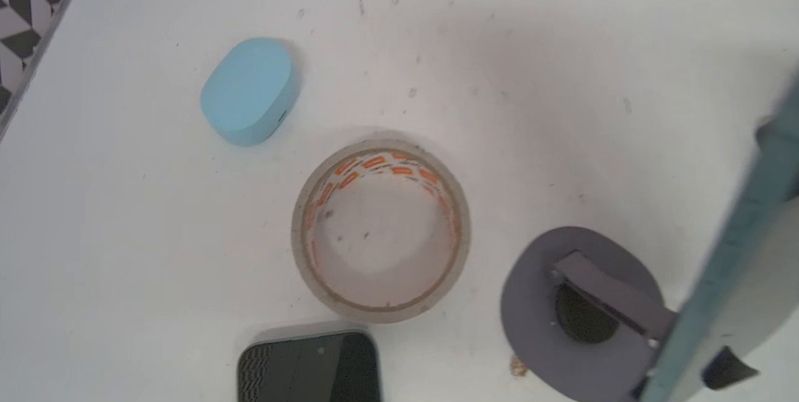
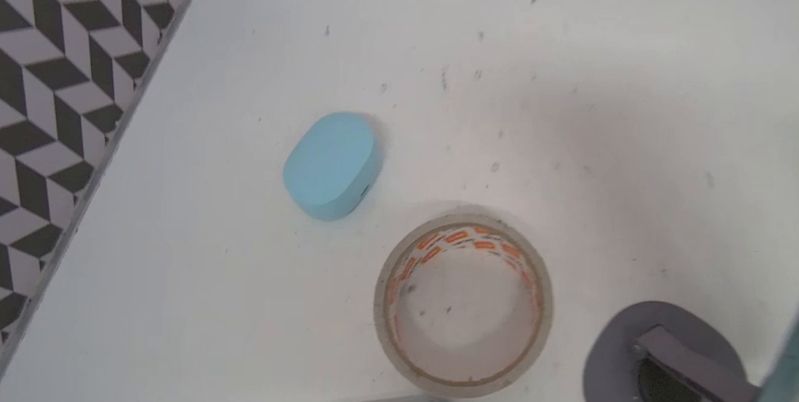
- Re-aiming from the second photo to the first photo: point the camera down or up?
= down
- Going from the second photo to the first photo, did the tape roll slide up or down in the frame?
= up
